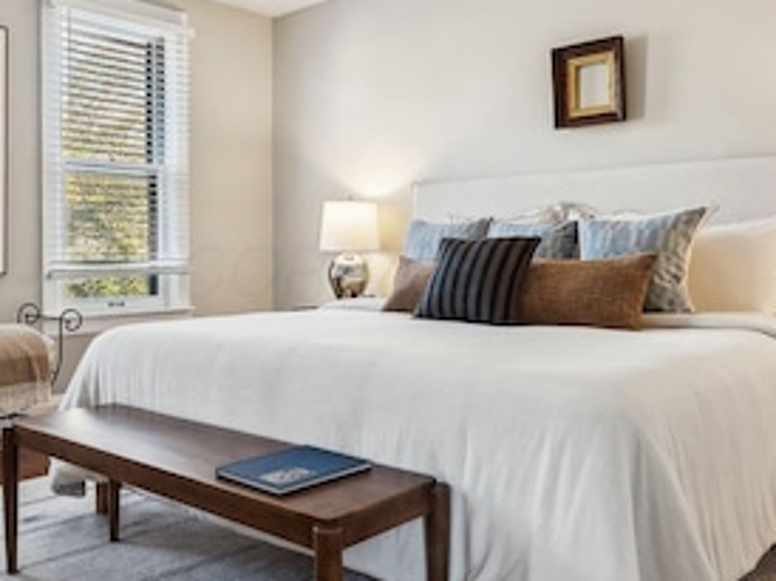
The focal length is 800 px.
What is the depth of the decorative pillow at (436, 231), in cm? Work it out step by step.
Edges: (405, 234), (487, 232)
Actual span ≈ 36.3 cm
Apparent span = √((487 - 405)² + (234 - 232)²) = 82 px
Distance = focal length × actual span / apparent span = 800 × 36.3 / 82 = 354.1 cm
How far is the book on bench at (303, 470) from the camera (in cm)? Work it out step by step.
Edges: (215, 475), (371, 464)
Actual span ≈ 34.3 cm
Apparent span = √((371 - 215)² + (475 - 464)²) = 156 px
Distance = focal length × actual span / apparent span = 800 × 34.3 / 156 = 175.9 cm
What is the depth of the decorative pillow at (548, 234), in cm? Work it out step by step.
Edges: (487, 236), (578, 240)
Actual span ≈ 35.3 cm
Apparent span = √((578 - 487)² + (240 - 236)²) = 91 px
Distance = focal length × actual span / apparent span = 800 × 35.3 / 91 = 310.3 cm
